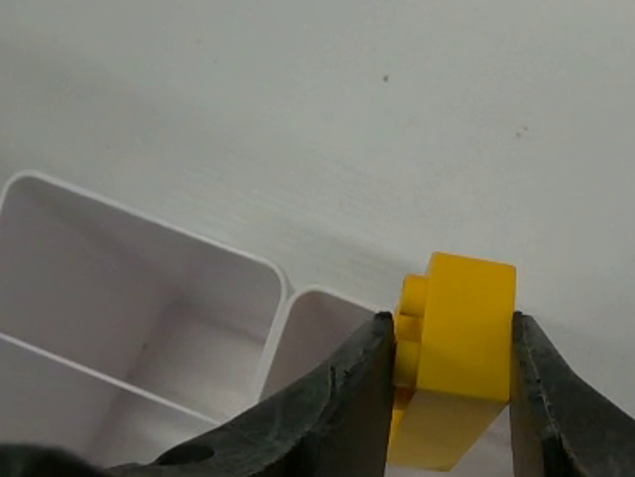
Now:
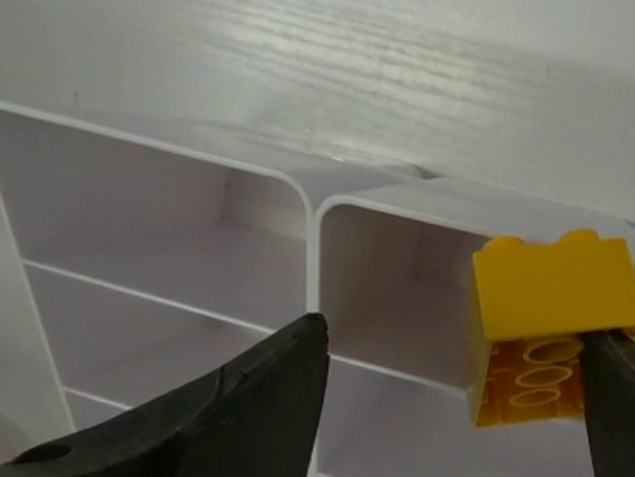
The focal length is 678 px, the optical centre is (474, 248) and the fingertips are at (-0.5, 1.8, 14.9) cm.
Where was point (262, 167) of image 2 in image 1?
[248, 253]
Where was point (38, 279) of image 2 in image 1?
out of view
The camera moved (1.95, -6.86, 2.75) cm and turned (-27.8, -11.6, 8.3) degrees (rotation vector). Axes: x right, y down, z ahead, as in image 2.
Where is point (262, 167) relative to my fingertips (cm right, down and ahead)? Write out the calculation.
Match in image 1: (248, 253)
Lens distortion: small
Corrected for the turn = (248, 253) rotated by (27.8, 11.6, -8.3) degrees = (357, -68)
Parallax in y = -68 − 167 = -235 px
Pixels from centre = -68 − 248 = -316 px
Depth = (focal length × move down − pixels from centre × move ahead) ÷ parallax = (678 × (-6.86) − (-316) × 2.75) ÷ (-235) = (-4651.08 − (-869)) ÷ (-235) = -3782.08 ÷ (-235) = 16.1 cm
Right of the camera = (x − centre x) × depth ÷ focal length = (262 − 474) × 16.1 ÷ 678 = -5.0 cm
Down from the camera = (y − centre y) × depth ÷ focal length = (167 − 248) × 16.1 ÷ 678 = -1.9 cm
Offset = (right, down, depth) − fingertips = (-5.0, -1.9, 16.1) − (-0.5, 1.8, 14.9) = (-4.5, -3.7, 1.2) cm
Is that point where the fingertips would close? no
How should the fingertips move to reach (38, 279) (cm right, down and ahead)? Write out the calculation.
Match in image 1: out of view, so can't triangulate
Depth ≈ 20.7 cm
Right of the camera ≈ -13.5 cm
Down from the camera ≈ 1.0 cm
Offset = (right, down, depth) − fingertips = (-13.5, 1.0, 20.7) − (-0.5, 1.8, 14.9) = (-13.0, -0.8, 5.8) cm
Is that point where the fingertips would close? no
